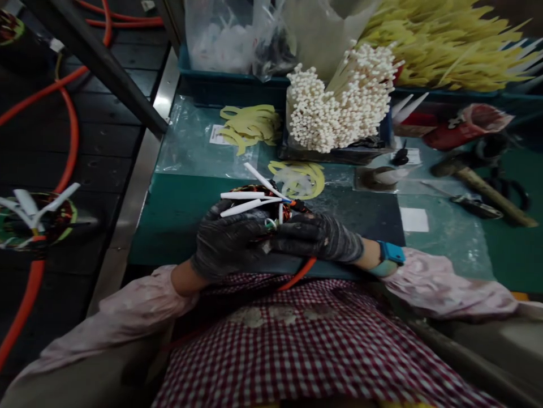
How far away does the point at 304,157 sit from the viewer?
0.367 metres

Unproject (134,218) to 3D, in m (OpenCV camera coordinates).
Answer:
(-0.265, 0.037, 0.312)

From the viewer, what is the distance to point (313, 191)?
1.202 feet

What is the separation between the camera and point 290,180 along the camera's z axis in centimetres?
36.6

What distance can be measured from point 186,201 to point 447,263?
0.432 metres

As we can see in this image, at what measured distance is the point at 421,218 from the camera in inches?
16.79

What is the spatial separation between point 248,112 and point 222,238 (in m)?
0.363

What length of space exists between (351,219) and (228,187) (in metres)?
0.260

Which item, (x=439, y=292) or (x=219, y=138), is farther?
(x=219, y=138)

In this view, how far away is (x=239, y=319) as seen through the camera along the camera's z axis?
0.765 ft

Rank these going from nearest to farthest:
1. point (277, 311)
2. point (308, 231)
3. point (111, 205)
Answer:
point (308, 231) < point (277, 311) < point (111, 205)

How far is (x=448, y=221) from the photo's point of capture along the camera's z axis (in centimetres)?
39.9

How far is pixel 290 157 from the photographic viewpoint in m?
0.373

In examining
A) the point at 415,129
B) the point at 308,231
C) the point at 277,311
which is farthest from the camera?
the point at 415,129

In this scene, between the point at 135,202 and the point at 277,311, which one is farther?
the point at 135,202

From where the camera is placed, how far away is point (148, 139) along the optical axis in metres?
0.346

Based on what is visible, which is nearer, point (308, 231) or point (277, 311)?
point (308, 231)

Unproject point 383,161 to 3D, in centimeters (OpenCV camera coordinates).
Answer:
(23.8, -12.0, 41.6)

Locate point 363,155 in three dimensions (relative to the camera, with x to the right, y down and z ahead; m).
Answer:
(0.180, -0.127, 0.379)

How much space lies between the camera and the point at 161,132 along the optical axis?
0.346 meters

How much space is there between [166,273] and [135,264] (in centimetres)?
10.6

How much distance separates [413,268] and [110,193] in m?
0.541

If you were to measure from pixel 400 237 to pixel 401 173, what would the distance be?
16.4 cm
